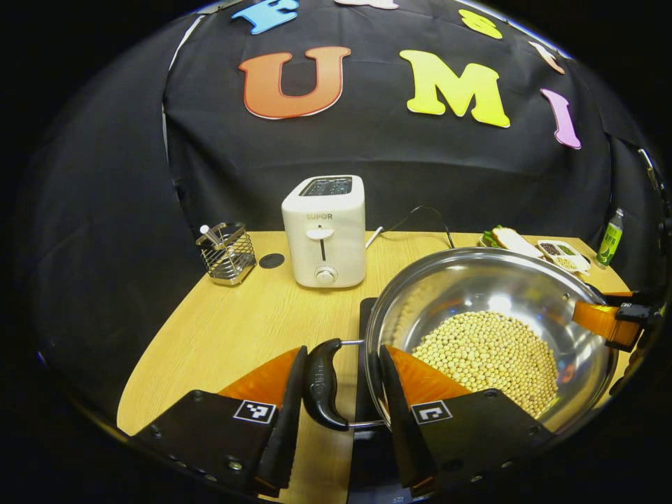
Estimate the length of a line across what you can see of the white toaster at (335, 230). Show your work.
Actual size ≈ 10.6 cm
Opposite edges: (286, 232), (364, 230)
Size in pixels = √((364 - 286)² + (232 - 230)²) = 78 px
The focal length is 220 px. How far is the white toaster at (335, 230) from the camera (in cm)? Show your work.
Depth = focal length · actual size / size in pixels = 220 · 10.6 / 78 = 29.9 cm
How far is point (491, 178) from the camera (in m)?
0.53
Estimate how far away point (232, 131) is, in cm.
44.1
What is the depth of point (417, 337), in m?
0.19
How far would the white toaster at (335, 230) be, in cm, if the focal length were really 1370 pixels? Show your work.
Depth = focal length · actual size / size in pixels = 1370 · 10.6 / 78 = 186.2 cm
